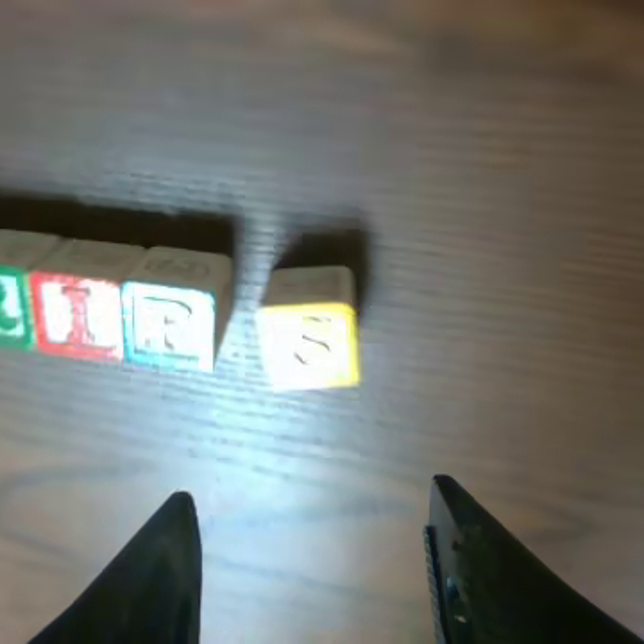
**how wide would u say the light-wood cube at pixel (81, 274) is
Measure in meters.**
Close to 0.028m.

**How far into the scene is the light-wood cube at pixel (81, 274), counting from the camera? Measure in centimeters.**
It's roughly 18.0cm from the lens.

